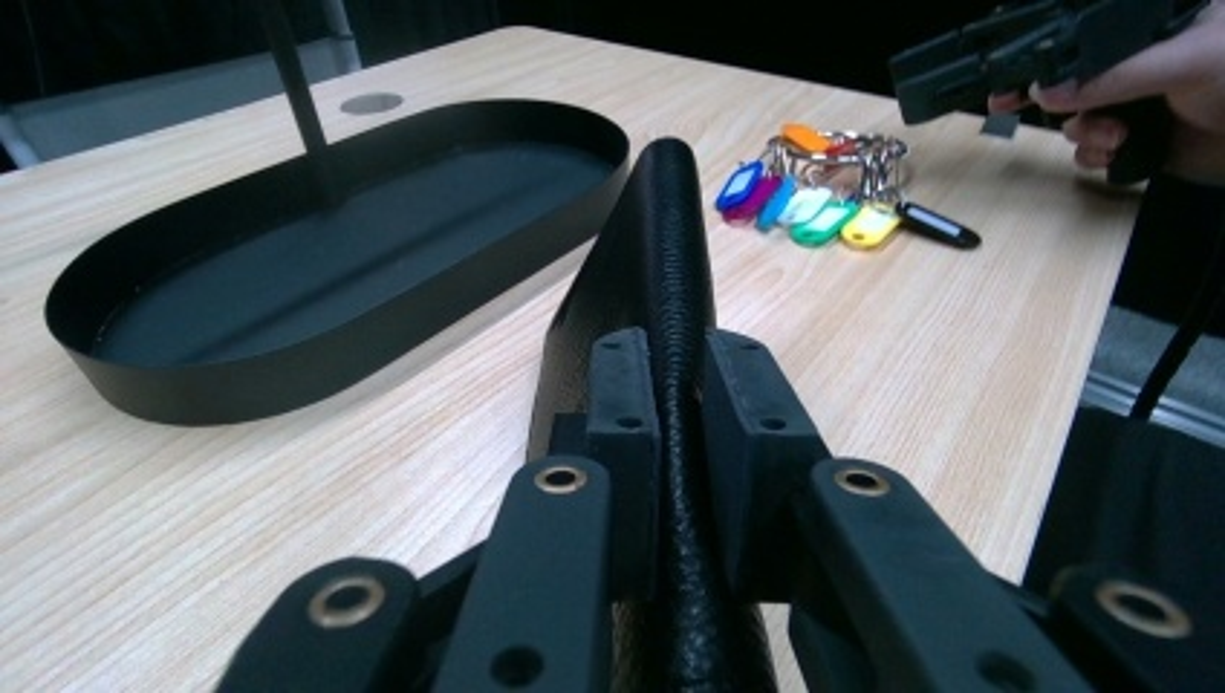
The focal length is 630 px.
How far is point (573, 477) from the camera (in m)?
0.073
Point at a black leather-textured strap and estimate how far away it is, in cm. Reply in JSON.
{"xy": [691, 633], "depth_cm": 7.9}
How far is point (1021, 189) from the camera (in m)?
0.380
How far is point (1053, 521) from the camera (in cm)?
21.5
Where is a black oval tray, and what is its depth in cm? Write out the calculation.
Pixel: (261, 293)
Opposite edges: (78, 364), (624, 159)
Size in pixels = sqrt((624 - 78)^2 + (364 - 159)^2) = 583 px
Actual size: about 28.4 cm
Depth = focal length * actual size / size in pixels = 630 * 28.4 / 583 = 30.7 cm
